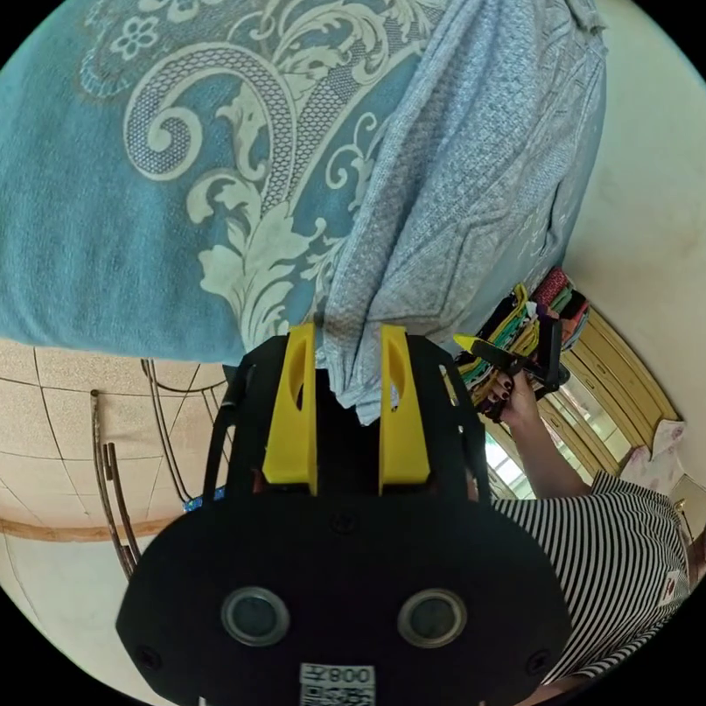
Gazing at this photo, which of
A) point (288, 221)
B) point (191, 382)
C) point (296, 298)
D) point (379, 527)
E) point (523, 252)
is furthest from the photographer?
point (191, 382)

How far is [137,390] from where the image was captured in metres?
0.689

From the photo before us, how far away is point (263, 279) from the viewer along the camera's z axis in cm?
13.3

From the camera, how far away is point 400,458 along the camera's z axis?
0.068 meters

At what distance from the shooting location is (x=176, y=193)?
70mm

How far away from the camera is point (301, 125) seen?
0.079m

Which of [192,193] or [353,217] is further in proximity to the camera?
[353,217]

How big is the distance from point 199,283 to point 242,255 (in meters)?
0.027

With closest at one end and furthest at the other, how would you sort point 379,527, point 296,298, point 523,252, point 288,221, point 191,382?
1. point 379,527
2. point 288,221
3. point 296,298
4. point 523,252
5. point 191,382

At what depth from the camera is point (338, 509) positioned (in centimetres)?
5.2

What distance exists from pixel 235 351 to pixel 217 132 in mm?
133

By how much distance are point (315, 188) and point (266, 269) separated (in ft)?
0.174

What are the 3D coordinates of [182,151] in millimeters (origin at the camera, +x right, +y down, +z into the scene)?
(-66, -77, 59)

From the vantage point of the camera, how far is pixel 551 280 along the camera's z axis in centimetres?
101.8

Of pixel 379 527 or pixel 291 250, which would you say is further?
pixel 291 250

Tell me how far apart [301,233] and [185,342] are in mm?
95

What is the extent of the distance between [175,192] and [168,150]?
18 mm

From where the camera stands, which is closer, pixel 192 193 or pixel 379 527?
pixel 379 527

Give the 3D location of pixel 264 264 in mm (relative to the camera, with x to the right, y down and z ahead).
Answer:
(-50, -49, 126)

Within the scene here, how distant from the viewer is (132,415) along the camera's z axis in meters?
0.750

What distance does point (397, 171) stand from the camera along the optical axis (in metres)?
0.115

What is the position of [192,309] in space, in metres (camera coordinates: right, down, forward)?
(-0.087, -0.023, 0.115)

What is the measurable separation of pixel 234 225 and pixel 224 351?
8.6 cm
